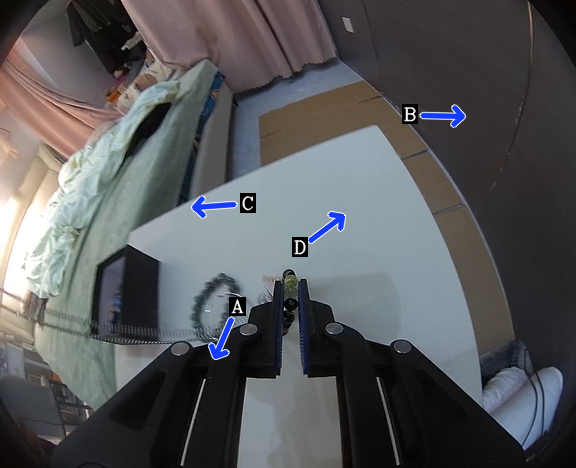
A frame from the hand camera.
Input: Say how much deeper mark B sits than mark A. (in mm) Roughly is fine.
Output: 338
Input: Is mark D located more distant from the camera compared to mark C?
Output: Nope.
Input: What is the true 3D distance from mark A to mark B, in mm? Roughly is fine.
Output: 696
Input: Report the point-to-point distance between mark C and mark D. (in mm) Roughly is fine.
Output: 206
